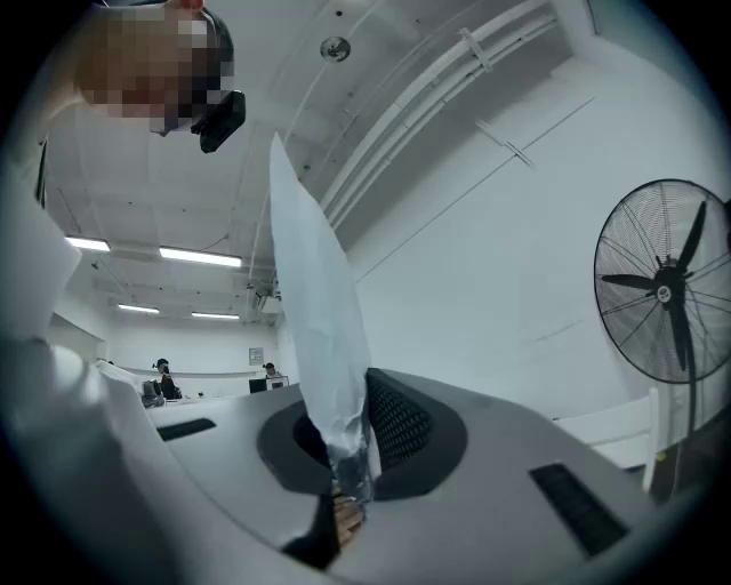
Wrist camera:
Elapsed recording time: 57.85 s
Question: How far is the sheet at 310,309 from me, looking through this camera? Say it as you would aloud.
Answer: Eight centimetres.

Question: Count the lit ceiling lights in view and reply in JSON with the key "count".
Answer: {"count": 4}

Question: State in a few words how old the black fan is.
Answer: Can't tell from the photo.

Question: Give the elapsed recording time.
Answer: 57.85 s

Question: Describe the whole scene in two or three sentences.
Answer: A fisheye view shows a white-walled room with a thin, pale, crinkled item standing up in front of a grey surface with a dark, textured recess. A person with a blurred face and a black device on their head leans in at the upper left, and a black fan is on the right. More people can be seen far off in the background, under bright strip lights.

